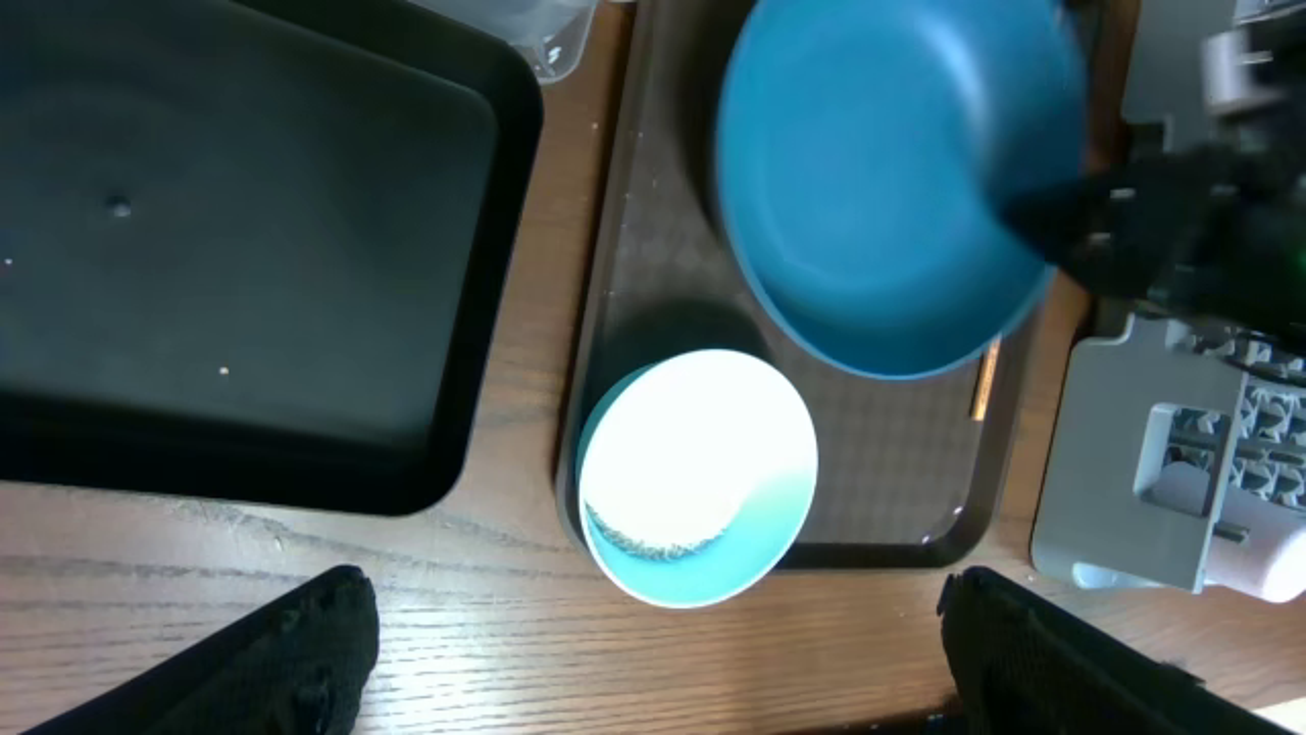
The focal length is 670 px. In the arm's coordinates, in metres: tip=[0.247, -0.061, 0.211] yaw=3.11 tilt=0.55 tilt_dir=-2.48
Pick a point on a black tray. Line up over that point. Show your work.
Black tray: pixel (270, 150)
Going straight down, the gripper lands at: (448, 392)
Gap right in the image ≈ -0.062 m
Gap up in the image ≈ 0.097 m
Image right, in the arm's axes = (cos(yaw), sin(yaw)) = (cos(3.11), sin(3.11)) = (-1.000, 0.032)
Image up, in the arm's axes = (-sin(yaw), cos(yaw)) = (-0.032, -1.000)
Move = gap right × image right + gap up × image up = -0.062 × (-1.000, 0.032) + 0.097 × (-0.032, -1.000) = (0.059, -0.099) m
Target = tip + move = (0.247, -0.061) + (0.059, -0.099) = (0.306, -0.160) m
Distance to move = √(0.059² + (-0.099)²) = 0.115 m
Already lined up (within 0.02 m)? 0.115 ≥ 0.02, so no
